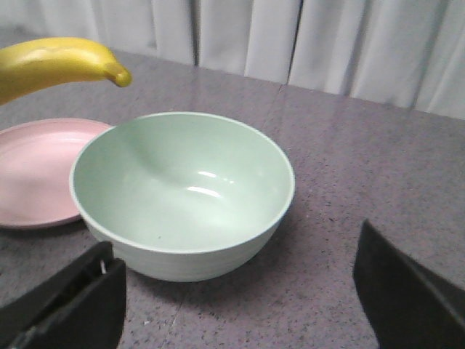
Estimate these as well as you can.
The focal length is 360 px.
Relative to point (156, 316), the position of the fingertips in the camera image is higher.
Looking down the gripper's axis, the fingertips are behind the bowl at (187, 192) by 11.0 inches.
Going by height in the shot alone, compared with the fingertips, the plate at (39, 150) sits higher.
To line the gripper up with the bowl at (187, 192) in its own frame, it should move 2.1 inches to the left and 4.0 inches down.
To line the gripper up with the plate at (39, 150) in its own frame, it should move 10.0 inches to the left and 3.0 inches down.
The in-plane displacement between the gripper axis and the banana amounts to 6.8 inches to the left and 1.7 inches up.
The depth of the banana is 12.5 inches.
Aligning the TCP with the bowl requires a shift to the left.
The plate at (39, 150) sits 17.1 inches from the gripper's fingertips.
